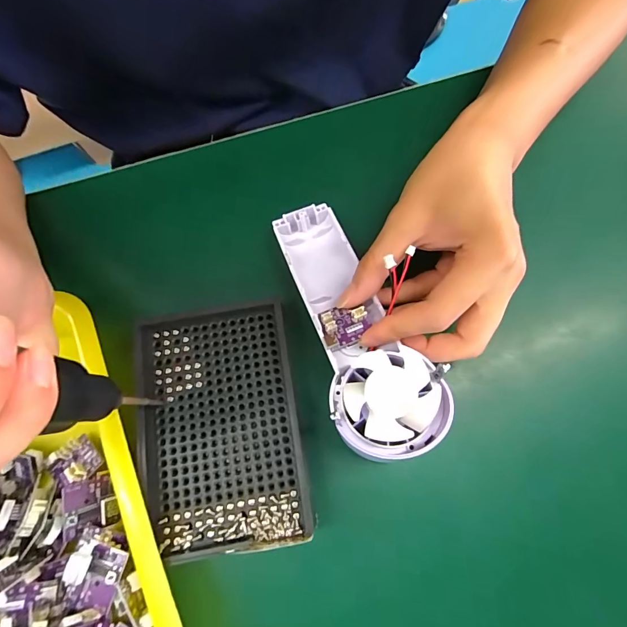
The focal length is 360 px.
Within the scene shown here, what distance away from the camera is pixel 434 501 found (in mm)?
425

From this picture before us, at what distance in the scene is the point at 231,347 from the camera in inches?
9.15

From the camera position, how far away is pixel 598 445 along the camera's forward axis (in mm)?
302

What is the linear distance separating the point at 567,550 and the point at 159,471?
0.330 metres

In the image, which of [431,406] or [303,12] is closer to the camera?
[431,406]

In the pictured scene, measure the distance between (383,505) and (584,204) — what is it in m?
0.683

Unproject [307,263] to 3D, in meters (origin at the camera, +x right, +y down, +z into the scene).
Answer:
(-0.003, -0.034, 0.256)

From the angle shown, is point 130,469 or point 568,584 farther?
point 568,584

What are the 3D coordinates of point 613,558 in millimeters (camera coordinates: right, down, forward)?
(224, 184, 247)

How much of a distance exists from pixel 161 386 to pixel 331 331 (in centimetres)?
10.9

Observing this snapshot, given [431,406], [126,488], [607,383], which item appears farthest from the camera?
[607,383]

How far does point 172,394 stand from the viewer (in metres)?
0.226

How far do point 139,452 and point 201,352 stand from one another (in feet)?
0.210

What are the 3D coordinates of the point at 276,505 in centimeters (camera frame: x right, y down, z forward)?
(-1.9, 10.9, 20.3)

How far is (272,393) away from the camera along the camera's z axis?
22.2cm

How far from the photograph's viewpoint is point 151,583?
0.184 metres

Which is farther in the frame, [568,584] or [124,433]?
[568,584]

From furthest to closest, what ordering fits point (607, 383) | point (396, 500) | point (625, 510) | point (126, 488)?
point (396, 500), point (607, 383), point (625, 510), point (126, 488)

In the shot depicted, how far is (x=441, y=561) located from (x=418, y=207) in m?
0.387

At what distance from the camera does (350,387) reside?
0.616 ft

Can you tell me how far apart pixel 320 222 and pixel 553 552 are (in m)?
0.343

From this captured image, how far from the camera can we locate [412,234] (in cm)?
19.9

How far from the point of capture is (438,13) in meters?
0.279
